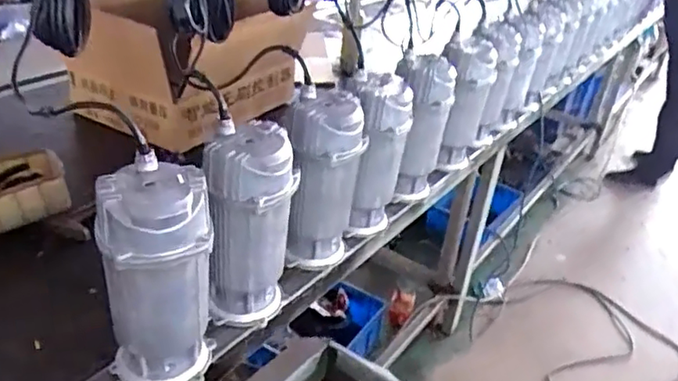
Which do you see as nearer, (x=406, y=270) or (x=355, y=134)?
(x=355, y=134)

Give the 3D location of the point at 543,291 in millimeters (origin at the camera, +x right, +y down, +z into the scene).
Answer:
(805, 396, 2345)

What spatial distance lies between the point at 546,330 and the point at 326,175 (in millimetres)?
1498

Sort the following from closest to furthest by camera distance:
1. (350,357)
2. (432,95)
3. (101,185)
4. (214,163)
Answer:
(101,185)
(214,163)
(350,357)
(432,95)

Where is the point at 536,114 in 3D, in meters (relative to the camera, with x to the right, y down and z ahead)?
(0.637, -0.244, 1.924)

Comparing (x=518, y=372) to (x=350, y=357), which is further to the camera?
(x=518, y=372)

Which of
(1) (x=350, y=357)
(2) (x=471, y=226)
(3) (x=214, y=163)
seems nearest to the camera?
(3) (x=214, y=163)

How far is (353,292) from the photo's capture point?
209.4 centimetres

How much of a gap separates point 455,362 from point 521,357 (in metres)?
0.221

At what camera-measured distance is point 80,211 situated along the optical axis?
1075mm

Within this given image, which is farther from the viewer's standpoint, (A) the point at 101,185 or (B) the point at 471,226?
(B) the point at 471,226

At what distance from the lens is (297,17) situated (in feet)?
4.649

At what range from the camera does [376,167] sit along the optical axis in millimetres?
1084

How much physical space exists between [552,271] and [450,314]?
79.8 centimetres

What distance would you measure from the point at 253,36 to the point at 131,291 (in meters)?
0.795

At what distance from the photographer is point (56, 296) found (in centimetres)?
103.4

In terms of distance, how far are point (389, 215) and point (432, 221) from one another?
1.322 meters

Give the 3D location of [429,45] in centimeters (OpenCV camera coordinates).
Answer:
(23.5, -37.4, 155.4)

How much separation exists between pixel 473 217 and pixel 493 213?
76.0 centimetres

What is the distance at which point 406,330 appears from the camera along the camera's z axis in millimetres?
1927

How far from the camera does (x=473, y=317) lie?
2.123 metres

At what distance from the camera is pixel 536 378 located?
1.977 metres

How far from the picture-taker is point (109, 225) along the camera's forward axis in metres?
0.679
